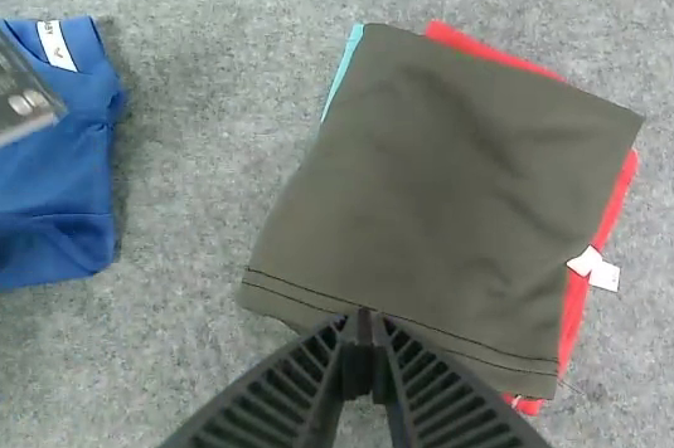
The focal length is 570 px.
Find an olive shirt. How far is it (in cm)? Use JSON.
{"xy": [460, 196], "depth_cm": 28.7}
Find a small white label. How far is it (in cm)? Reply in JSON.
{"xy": [591, 268], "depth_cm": 29.1}
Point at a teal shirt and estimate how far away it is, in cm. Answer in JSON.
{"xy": [344, 71], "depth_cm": 31.9}
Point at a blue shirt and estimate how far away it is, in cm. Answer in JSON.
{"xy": [51, 184], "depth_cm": 28.9}
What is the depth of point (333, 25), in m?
0.362
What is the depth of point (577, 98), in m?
0.296
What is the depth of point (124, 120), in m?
0.321
